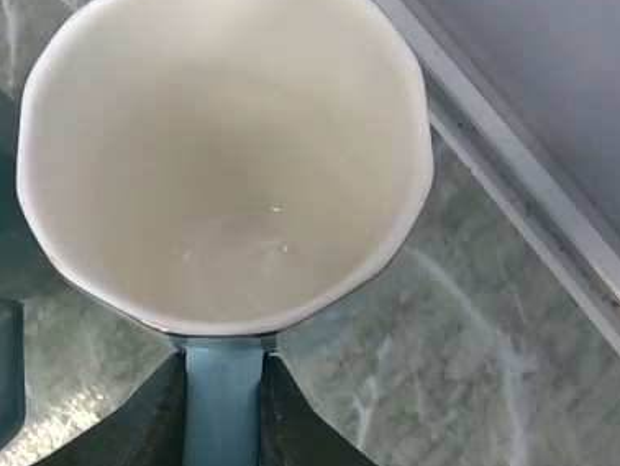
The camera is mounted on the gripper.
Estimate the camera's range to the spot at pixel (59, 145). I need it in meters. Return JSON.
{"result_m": 0.119}
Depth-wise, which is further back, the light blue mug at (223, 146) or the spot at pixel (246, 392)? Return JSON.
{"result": "light blue mug at (223, 146)"}
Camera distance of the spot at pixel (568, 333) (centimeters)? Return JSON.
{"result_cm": 24.2}
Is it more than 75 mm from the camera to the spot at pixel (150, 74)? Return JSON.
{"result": true}
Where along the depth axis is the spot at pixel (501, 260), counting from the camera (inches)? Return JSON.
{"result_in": 9.6}
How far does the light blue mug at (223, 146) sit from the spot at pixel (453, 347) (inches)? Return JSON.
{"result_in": 5.1}
